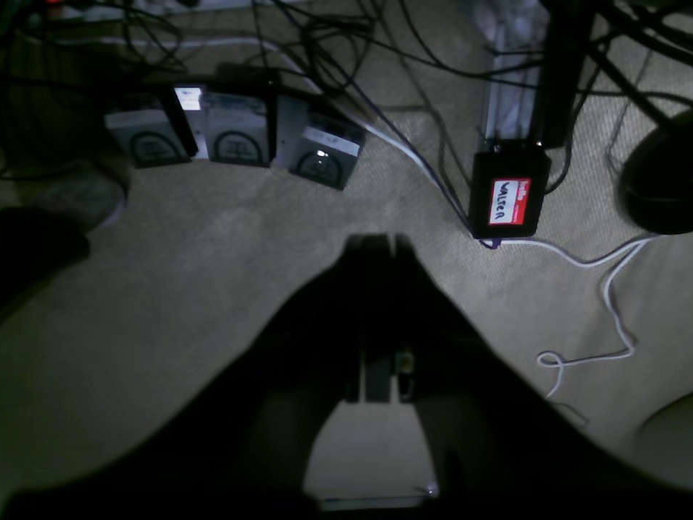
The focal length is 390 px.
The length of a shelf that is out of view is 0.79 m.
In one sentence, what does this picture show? It shows a dim view of a greyish surface with tangled cables, several small boxy objects and a dark gripper shape reaching in from the bottom.
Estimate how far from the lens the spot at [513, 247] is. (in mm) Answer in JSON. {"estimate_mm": 671}
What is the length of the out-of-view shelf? 0.79 m
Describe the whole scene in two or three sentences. The scene is dark, with a mostly bare, grey-looking surface in the middle and a black silhouette rising from the bottom edge. Dark and pale cables tangle across the top, near a group of grey boxy objects on the upper left and a black box with a labelled face on the upper right. A thin pale cord curls down the right side.
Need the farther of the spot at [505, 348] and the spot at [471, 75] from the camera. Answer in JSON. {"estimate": "spot at [505, 348]"}
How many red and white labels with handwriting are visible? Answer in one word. One
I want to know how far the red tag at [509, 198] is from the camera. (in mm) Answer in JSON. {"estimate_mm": 524}
